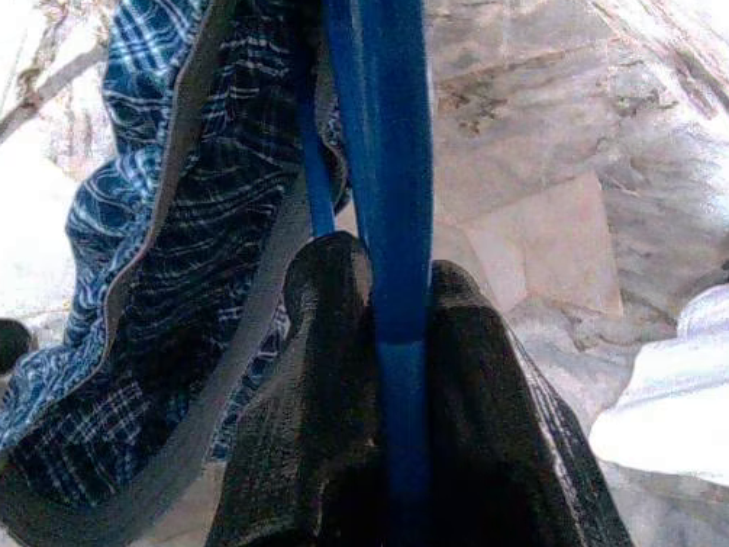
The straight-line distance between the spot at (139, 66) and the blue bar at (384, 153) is 9.6 cm.
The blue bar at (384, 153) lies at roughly 6.4 cm from the camera.
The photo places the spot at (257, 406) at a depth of 6.4 cm.
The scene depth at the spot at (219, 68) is 14.4 cm.
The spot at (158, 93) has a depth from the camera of 13.4 cm.
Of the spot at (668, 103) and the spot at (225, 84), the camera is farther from the spot at (668, 103).
